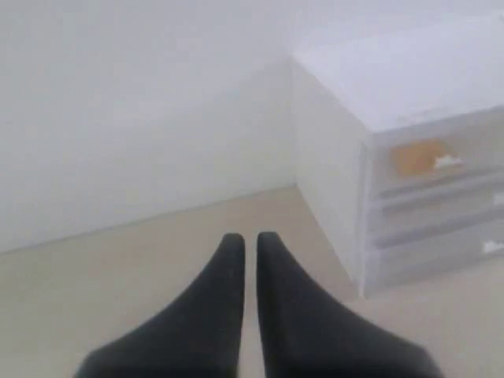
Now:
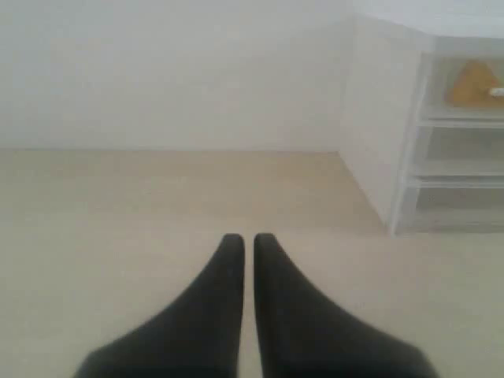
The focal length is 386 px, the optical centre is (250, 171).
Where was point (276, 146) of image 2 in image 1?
[236, 192]
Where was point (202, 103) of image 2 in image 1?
[151, 171]
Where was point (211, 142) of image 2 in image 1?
[168, 203]
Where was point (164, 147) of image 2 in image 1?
[122, 218]
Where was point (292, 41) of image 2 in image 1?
[230, 96]
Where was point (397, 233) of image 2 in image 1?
[365, 294]
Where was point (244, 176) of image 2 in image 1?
[209, 242]
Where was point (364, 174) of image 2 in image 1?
[325, 223]
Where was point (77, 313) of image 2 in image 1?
out of view
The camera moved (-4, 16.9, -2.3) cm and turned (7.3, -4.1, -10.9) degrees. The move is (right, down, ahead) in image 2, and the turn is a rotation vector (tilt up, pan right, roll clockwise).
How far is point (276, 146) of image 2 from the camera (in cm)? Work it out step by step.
In image 1: (236, 192)
Lens distortion: small
Corrected for the turn = (236, 192) rotated by (-7.3, 4.1, 10.9) degrees = (255, 241)
Shift in y = 241 - 146 = 95 px
Pixels from centre = 241 - 171 = 70 px
Depth = (focal length * move down - pixels from centre * move ahead) / shift = (386 * 16.9 - 70 * (-2.3)) / 95 = (6523.4 - (-161)) / 95 = 6684.4 / 95 = 70.4 cm
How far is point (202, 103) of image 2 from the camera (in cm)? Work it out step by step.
In image 1: (151, 171)
Lens distortion: small
Corrected for the turn = (151, 171) rotated by (-7.3, 4.1, 10.9) degrees = (177, 204)
Shift in y = 204 - 103 = 101 px
Pixels from centre = 204 - 171 = 33 px
Depth = (focal length * move down - pixels from centre * move ahead) / shift = (386 * 16.9 - 33 * (-2.3)) / 101 = (6523.4 - (-75.9)) / 101 = 6599.3 / 101 = 65.3 cm
